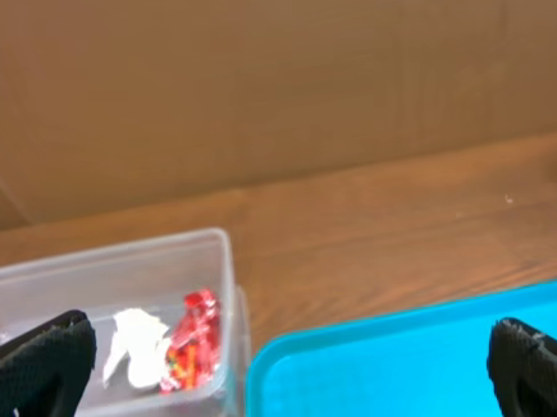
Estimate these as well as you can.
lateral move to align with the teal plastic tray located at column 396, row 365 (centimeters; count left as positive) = -10.0
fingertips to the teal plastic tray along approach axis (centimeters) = 21.5
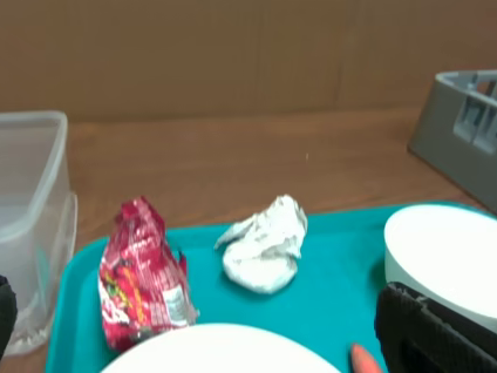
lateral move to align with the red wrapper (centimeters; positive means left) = 3.8
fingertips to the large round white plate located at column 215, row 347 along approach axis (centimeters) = 9.6
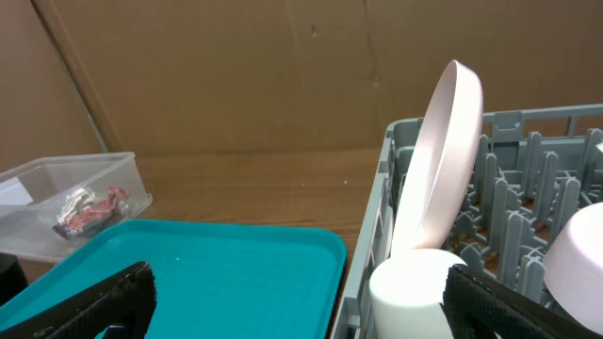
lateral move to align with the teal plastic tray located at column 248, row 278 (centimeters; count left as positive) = 6.1
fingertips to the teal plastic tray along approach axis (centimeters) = 20.1
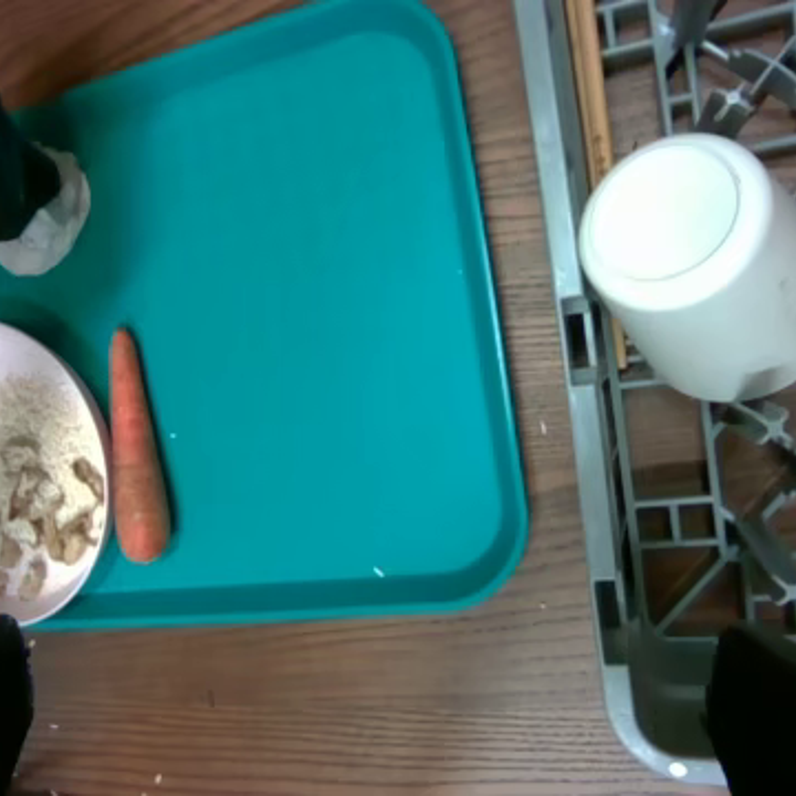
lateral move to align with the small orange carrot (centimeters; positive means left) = 12.4
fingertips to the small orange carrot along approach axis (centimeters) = 25.9
